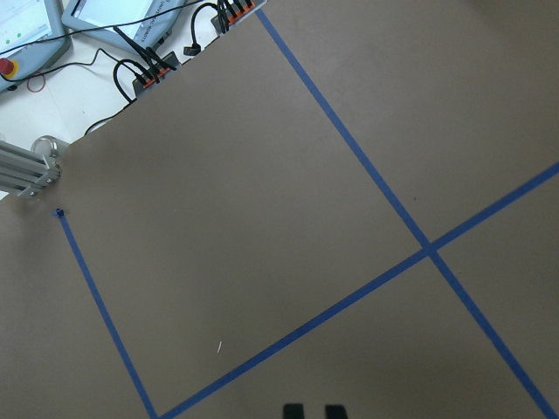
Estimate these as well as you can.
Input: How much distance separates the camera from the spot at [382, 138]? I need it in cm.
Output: It's 48.9 cm away.
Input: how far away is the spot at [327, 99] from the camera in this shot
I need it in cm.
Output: Approximately 51.6 cm.
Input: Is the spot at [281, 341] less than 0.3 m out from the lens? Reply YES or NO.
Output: NO.
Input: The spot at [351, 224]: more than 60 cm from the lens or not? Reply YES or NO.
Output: NO.
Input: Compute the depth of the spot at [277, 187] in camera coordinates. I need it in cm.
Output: About 51.4 cm.
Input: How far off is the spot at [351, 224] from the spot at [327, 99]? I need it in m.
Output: I get 0.164 m.
